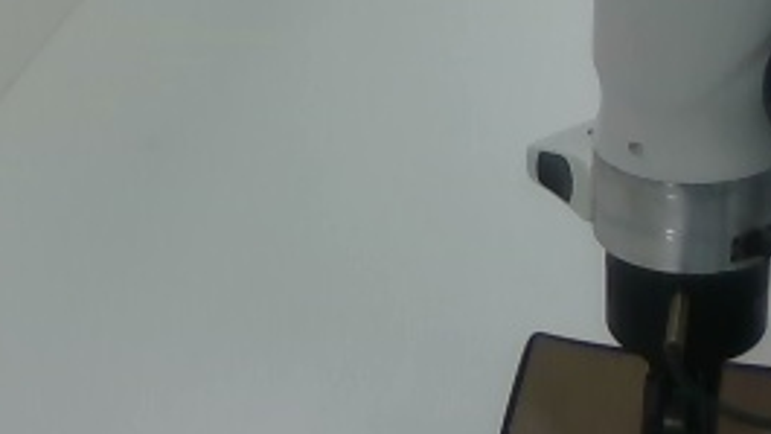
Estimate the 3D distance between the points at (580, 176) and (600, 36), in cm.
8.3
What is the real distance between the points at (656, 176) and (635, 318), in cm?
8.0
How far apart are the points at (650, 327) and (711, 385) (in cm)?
5.5
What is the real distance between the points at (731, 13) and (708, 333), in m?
0.16
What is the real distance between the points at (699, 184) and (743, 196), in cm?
2.1
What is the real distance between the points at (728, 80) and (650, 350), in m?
0.15
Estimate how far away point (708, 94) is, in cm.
74.6
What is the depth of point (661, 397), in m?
0.83
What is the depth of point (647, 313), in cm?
81.9
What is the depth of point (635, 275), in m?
0.82
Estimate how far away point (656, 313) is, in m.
0.81
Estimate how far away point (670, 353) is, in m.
0.82
